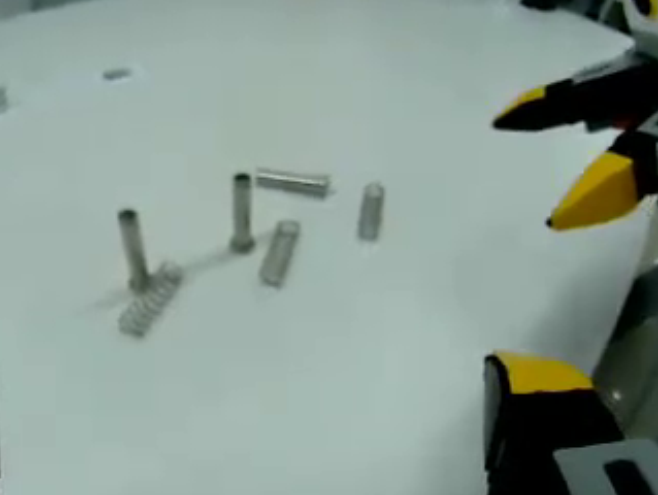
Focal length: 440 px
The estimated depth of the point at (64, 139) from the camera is 0.369 meters.
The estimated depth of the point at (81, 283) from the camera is 0.252 meters.
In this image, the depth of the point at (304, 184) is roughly 0.350 meters.
